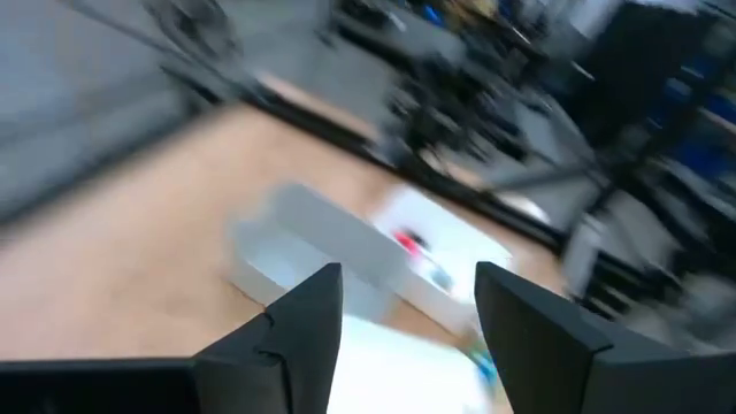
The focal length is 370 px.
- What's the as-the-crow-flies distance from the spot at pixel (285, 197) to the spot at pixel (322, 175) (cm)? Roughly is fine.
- Approximately 17 cm
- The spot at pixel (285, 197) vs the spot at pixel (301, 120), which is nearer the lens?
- The spot at pixel (285, 197)
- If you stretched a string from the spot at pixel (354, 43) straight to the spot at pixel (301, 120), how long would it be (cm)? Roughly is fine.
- Approximately 44 cm
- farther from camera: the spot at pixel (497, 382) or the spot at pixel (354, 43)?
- The spot at pixel (354, 43)
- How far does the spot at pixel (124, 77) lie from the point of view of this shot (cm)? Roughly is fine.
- Approximately 190 cm
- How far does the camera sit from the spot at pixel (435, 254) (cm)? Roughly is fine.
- Approximately 57 cm
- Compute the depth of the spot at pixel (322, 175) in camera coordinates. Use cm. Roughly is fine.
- Approximately 64 cm
